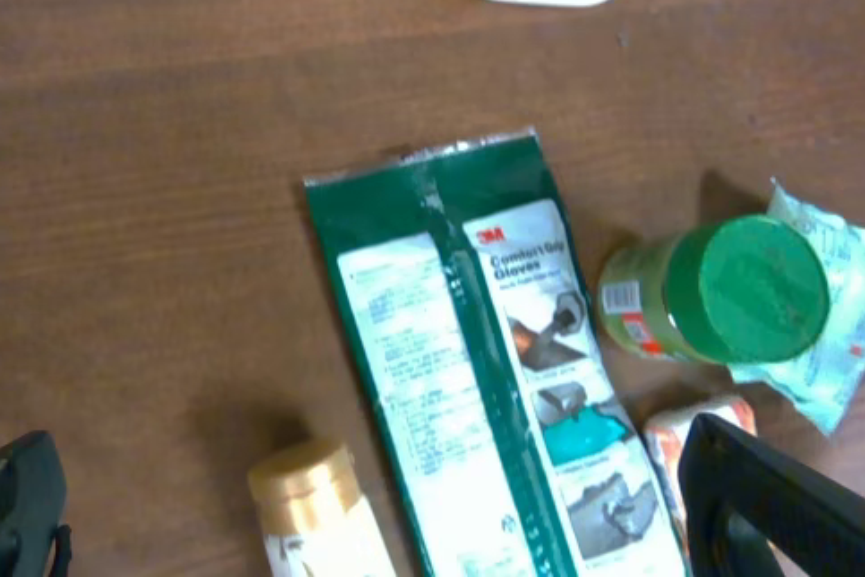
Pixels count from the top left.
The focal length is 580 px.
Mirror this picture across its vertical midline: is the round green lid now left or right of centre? left
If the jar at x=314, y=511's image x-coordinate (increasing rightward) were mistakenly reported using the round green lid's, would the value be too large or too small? too large
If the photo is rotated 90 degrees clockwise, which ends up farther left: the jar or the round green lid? the jar
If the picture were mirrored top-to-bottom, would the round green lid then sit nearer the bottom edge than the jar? yes
